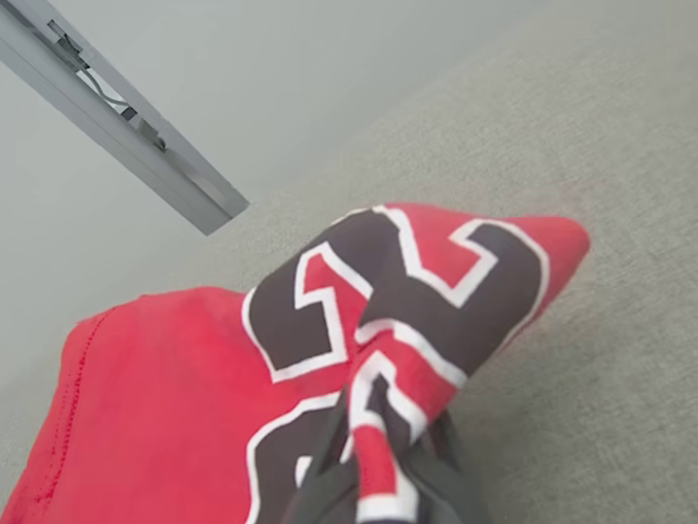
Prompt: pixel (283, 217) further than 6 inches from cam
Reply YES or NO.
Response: YES

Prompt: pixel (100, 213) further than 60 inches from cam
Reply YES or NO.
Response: NO

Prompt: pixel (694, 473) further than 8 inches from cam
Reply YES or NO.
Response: NO

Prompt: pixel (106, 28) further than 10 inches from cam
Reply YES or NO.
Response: YES

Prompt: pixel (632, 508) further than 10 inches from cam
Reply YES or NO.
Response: NO

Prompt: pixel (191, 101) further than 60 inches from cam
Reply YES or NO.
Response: NO

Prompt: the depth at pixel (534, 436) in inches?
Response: approx. 6 inches

